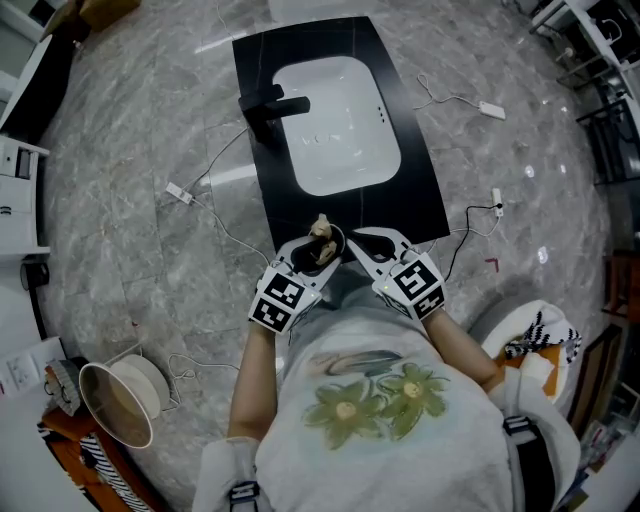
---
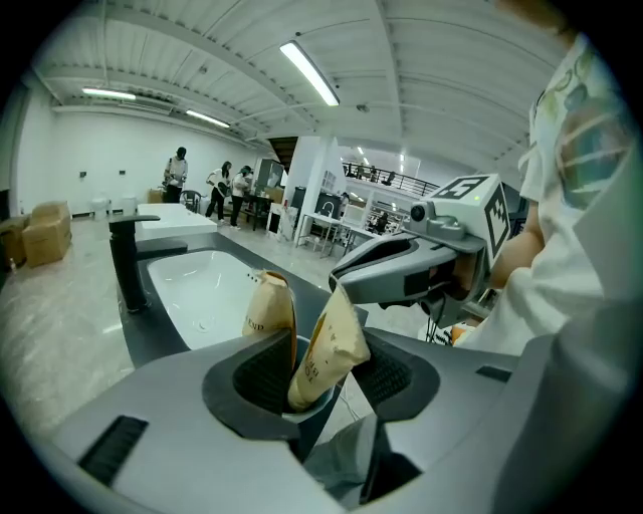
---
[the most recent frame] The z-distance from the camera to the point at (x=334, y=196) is 3.54 meters.
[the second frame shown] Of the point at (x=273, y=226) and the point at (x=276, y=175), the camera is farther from the point at (x=276, y=175).
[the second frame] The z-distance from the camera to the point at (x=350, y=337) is 0.07 meters.
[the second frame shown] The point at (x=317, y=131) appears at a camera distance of 3.17 meters.
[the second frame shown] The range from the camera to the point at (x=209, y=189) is 3.90 meters.
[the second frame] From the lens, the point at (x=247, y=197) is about 3.80 meters away.
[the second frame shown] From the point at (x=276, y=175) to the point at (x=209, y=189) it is 2.20 meters.
